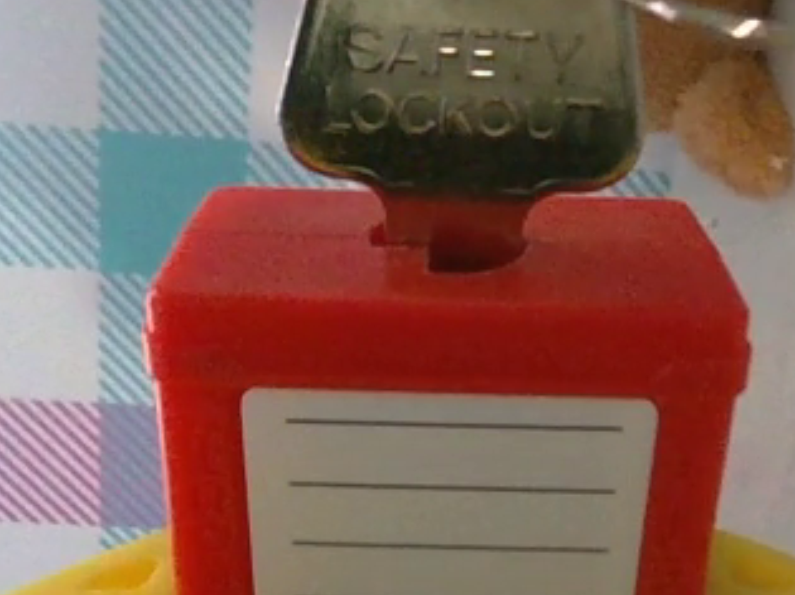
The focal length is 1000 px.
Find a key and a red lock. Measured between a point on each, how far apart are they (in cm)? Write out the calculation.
Key: at (490, 122), depth ≈ 6.7 cm
Red lock: at (447, 475), depth ≈ 6.5 cm
Difference across the image ≈ 2.3 cm
Depth difference = 6.7 − 6.5 = 0.2 cm
Straight-line distance = √(difference across the image² + depth difference²) = √(2.3² + 0.2²) = 2.3 cm
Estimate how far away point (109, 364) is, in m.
0.620
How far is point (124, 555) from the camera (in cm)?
8.4
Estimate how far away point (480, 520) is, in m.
0.066
